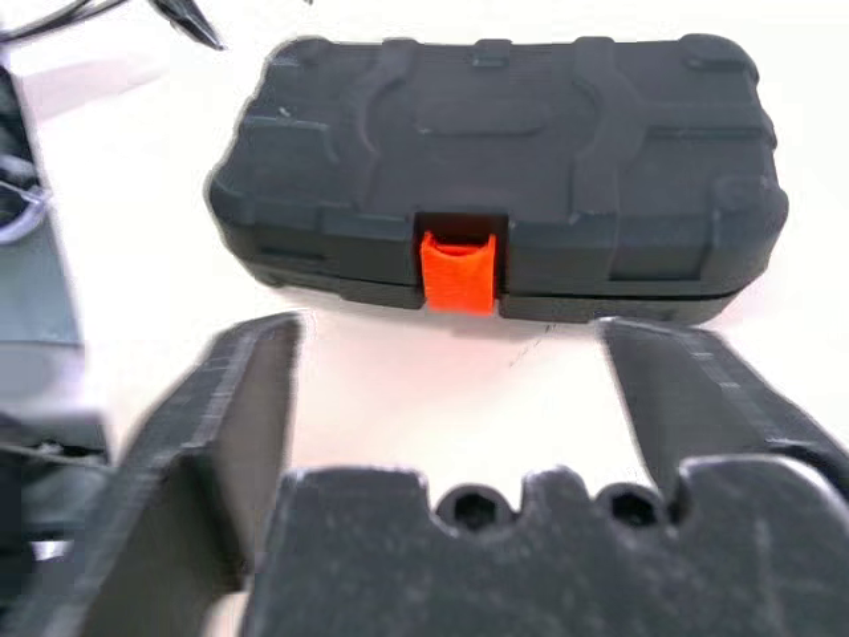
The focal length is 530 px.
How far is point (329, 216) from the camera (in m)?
0.193
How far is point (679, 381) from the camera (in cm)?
7.6
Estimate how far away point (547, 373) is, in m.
0.207
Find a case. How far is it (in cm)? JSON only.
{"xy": [531, 133], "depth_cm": 19.9}
